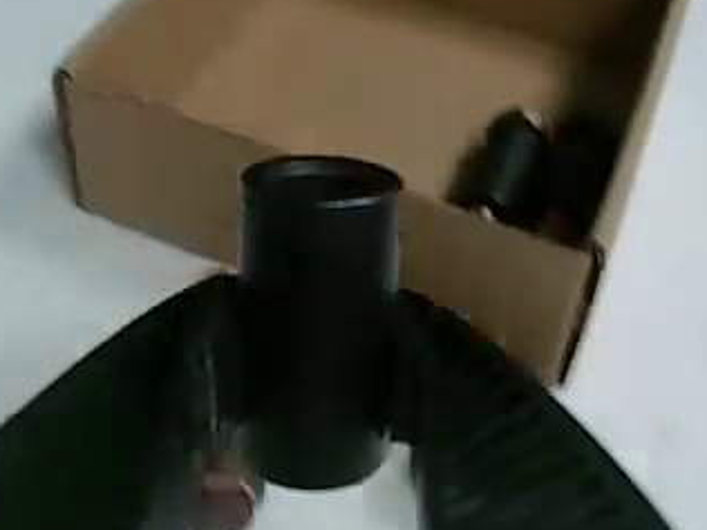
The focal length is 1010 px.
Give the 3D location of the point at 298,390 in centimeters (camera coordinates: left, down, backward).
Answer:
(0.7, 1.6, -12.9)

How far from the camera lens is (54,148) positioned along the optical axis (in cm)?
32.8

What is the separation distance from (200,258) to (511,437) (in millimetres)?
208

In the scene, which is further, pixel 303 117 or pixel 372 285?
pixel 303 117

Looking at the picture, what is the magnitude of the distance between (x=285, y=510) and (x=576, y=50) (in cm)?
22.2

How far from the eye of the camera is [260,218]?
0.400 feet

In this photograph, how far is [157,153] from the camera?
0.919 feet

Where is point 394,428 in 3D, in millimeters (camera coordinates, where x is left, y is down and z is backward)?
(-5, 22, -137)

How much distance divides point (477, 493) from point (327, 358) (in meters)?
0.035

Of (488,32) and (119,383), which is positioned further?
(488,32)

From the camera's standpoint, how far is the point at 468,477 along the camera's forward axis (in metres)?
0.099

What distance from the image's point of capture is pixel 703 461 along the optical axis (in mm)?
267

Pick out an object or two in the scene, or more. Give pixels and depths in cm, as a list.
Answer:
- sleeve (321,276): 12.2 cm

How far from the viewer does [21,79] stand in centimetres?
35.0

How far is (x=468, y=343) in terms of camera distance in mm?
125

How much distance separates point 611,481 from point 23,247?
23.5cm

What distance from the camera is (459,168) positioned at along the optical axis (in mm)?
337
